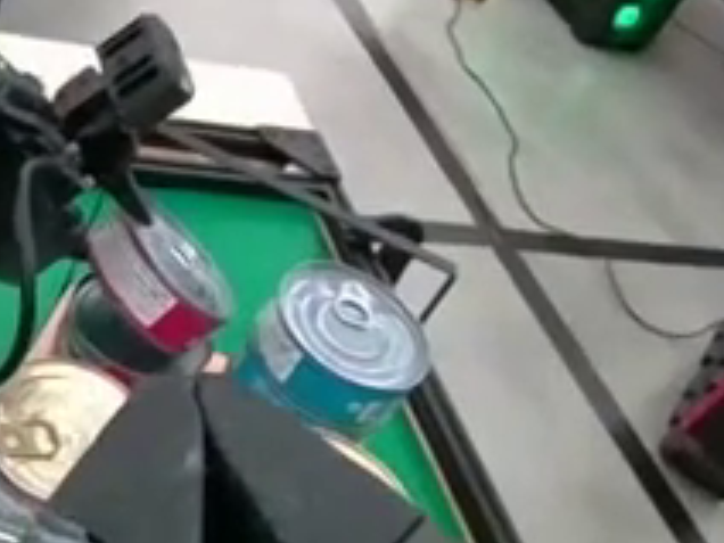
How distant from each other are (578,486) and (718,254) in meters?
1.272

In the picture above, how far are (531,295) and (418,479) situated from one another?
2182mm

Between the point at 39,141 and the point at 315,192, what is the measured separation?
1.808ft

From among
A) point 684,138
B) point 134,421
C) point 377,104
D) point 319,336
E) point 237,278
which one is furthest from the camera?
point 684,138

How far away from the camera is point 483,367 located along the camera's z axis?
266.6 cm

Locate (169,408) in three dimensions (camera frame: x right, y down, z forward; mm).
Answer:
(-17, 12, 100)

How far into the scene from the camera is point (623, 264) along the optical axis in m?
3.281

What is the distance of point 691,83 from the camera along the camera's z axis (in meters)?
4.461

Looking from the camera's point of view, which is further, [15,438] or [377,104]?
[377,104]

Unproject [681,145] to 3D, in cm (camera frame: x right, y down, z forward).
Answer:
(99.8, -41.4, 400.9)

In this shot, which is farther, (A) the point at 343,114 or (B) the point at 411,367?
(A) the point at 343,114

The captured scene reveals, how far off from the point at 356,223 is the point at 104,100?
48.3cm

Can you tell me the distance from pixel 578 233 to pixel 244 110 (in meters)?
2.320

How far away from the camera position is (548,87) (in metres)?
3.960

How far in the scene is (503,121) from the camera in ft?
11.899

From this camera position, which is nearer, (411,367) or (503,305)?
(411,367)

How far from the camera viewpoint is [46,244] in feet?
1.561

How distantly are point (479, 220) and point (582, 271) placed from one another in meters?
0.292

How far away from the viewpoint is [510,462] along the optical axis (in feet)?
8.084

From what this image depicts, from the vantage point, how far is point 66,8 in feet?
9.913

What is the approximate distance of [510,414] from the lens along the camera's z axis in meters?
2.583

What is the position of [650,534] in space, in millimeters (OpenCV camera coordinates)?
(563, 535, 2502)

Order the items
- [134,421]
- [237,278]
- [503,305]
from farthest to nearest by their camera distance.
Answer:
[503,305]
[237,278]
[134,421]
